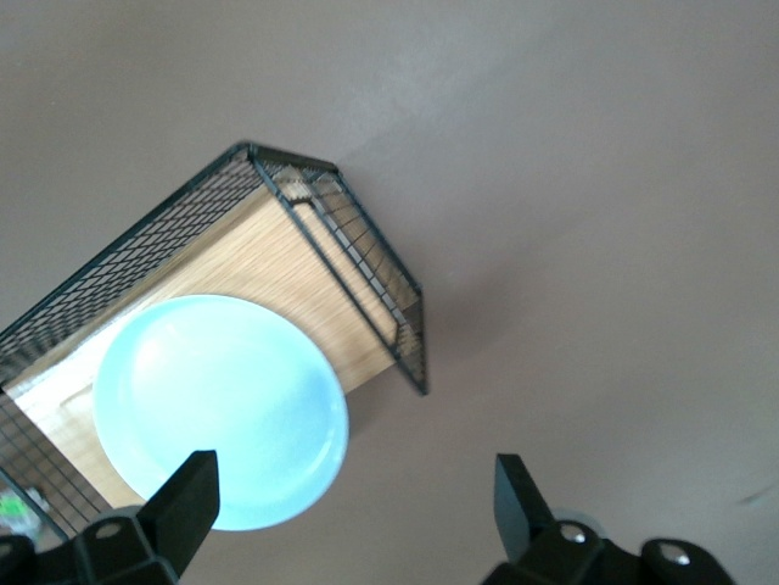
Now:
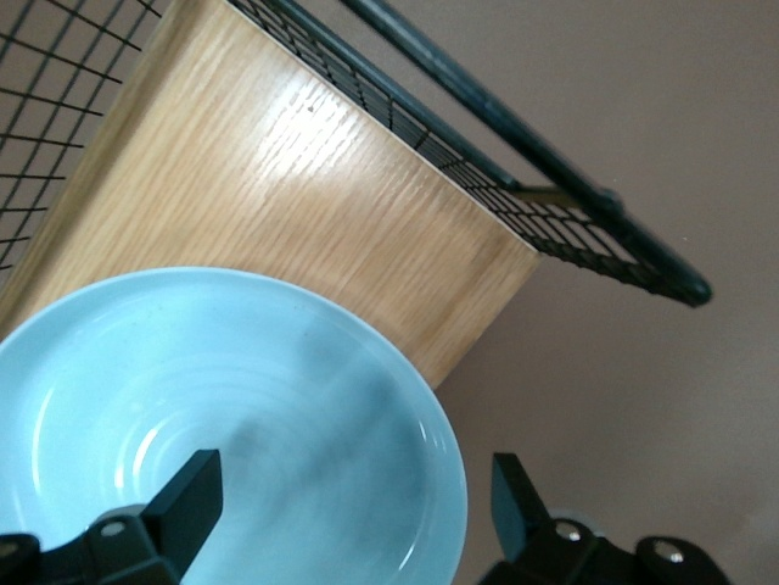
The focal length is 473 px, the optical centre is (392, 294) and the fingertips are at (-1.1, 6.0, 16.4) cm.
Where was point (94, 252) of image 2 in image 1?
[200, 273]
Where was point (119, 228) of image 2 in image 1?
[217, 265]
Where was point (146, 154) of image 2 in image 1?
[241, 236]
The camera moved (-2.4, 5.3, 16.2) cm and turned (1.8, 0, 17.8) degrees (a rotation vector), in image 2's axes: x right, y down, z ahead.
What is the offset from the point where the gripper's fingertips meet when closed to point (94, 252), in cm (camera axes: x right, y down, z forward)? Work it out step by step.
Same point in image 1: (200, 273)
Lens distortion: small
Without the rotation = (200, 273) rotated by (-1.8, 0, -17.8) degrees = (205, 347)
Shift in x = 205 - 94 = 111 px
Pixels from centre = 205 - 392 = -187 px
Depth = (focal length · move right - pixels from centre · move ahead) / shift = (473 · (-2.4) - (-187) · 16.2) / 111 = (-1135.2 - (-3029.4)) / 111 = 1894.2 / 111 = 17.1 cm
Right of the camera ≈ -11.0 cm
Down from the camera ≈ -1.5 cm
From the fingertips = (right, down, depth) - fingertips = (-11.0, -1.5, 17.1) - (-1.1, 6.0, 16.4) = (-9.9, -7.5, 0.7) cm
Between the fingers? no
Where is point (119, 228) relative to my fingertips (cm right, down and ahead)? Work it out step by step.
Same point in image 1: (217, 265)
Lens distortion: small
Without the rotation = (217, 265) rotated by (-1.8, 0, -17.8) degrees = (219, 335)
Shift in y = 335 - 228 = 107 px
Pixels from centre = 335 - 294 = 41 px
Depth = (focal length · move down - pixels from centre · move ahead) / shift = (473 · 5.3 - 41 · 16.2) / 107 = (2506.9 - 664.2) / 107 = 1842.7 / 107 = 17.2 cm
Right of the camera = (x - centre x) · depth / focal length = (119 - 392) · 17.2 / 473 = -9.9 cm
Down from the camera = (y - centre y) · depth / focal length = (228 - 294) · 17.2 / 473 = -2.4 cm
From the fingertips = (right, down, depth) - fingertips = (-9.9, -2.4, 17.2) - (-1.1, 6.0, 16.4) = (-8.8, -8.4, 0.8) cm
Between the fingers? no
